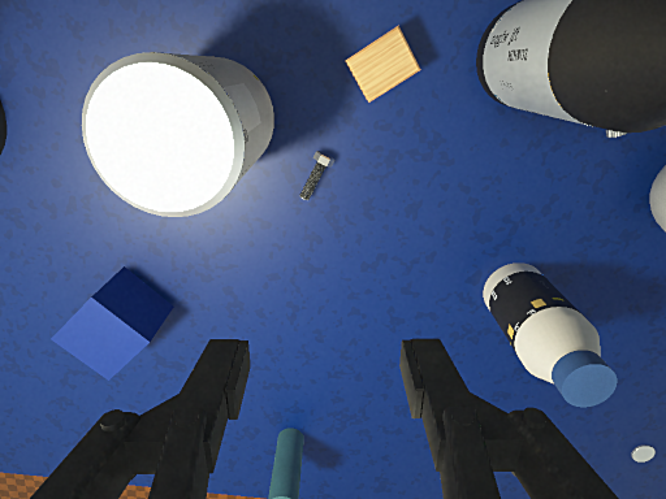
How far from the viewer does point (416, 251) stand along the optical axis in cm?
33.6

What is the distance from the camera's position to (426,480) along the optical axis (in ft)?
1.410

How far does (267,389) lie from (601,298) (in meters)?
0.289

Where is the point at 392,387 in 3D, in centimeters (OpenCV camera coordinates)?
(5.2, 12.2, 38.6)

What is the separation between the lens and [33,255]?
34.0cm

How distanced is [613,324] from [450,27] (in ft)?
0.879

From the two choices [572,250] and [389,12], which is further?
[572,250]

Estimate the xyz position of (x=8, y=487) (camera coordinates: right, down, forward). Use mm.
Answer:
(-1274, 937, 1717)

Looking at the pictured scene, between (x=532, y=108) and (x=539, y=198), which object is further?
(x=539, y=198)

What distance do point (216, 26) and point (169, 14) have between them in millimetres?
30

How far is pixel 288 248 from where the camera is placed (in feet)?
1.102

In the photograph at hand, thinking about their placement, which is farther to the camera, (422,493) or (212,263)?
(422,493)

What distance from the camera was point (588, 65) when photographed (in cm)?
16.5

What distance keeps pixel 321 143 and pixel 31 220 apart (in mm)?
226

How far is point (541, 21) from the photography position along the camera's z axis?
0.197 metres

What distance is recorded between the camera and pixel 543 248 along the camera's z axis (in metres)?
0.334

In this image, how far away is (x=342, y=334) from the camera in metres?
0.365

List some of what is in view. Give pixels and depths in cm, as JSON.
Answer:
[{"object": "can", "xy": [176, 129], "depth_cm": 19.5}, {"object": "cylinder", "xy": [288, 465], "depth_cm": 36.6}, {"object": "coin", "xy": [643, 452], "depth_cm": 41.1}, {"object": "bolt", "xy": [316, 173], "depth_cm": 30.3}, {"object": "block", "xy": [383, 64], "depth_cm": 25.9}, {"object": "bottle", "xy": [579, 61], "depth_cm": 16.7}]
